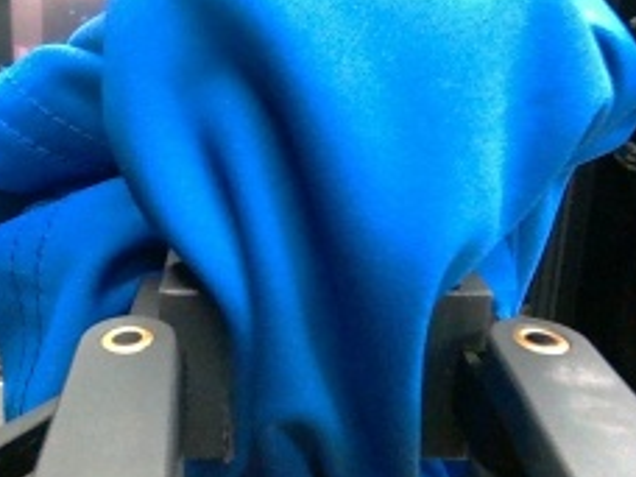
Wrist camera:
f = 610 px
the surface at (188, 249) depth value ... 7.8cm
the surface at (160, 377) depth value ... 6.4cm
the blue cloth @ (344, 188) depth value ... 7.1cm
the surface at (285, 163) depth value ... 7.5cm
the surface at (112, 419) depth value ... 5.8cm
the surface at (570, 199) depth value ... 160.5cm
